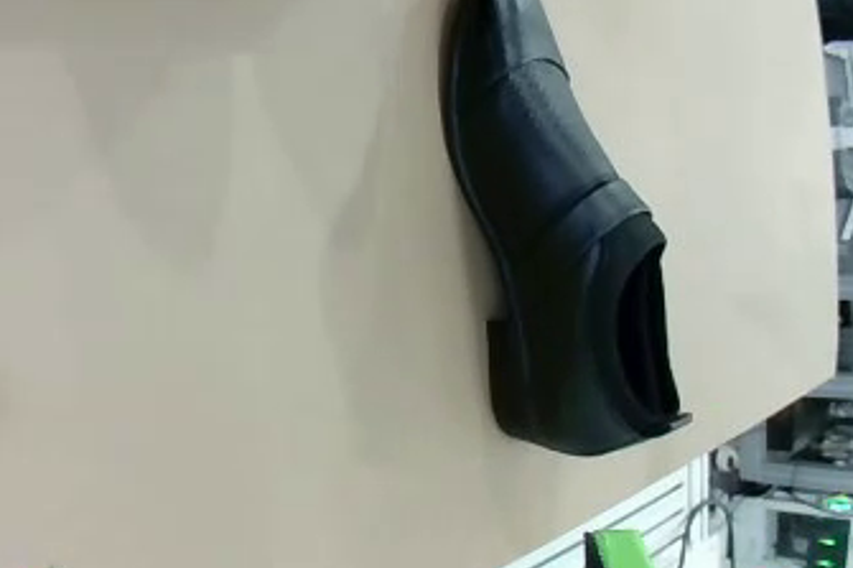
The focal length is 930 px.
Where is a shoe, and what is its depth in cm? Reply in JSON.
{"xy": [581, 383], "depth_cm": 45.1}
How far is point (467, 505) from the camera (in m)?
0.503
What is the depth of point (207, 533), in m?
0.392
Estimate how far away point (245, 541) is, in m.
0.404
